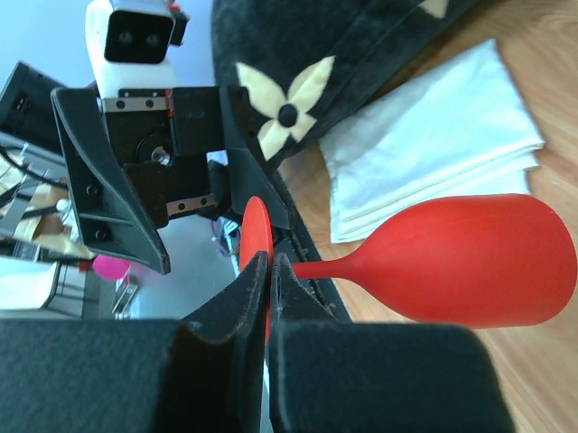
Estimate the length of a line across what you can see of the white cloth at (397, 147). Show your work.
True size ≈ 23.7 cm
Edges: (327, 167), (526, 111)
Size in the image = √((526 - 327)² + (167 - 111)²) = 207 px
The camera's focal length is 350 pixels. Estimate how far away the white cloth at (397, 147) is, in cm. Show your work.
Depth = focal length × true size / size in the image = 350 × 23.7 / 207 = 40.1 cm
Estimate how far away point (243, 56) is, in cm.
44.3
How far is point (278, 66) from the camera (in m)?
0.42
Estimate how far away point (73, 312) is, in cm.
366.3
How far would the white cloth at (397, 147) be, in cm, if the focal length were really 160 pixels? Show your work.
Depth = focal length × true size / size in the image = 160 × 23.7 / 207 = 18.3 cm
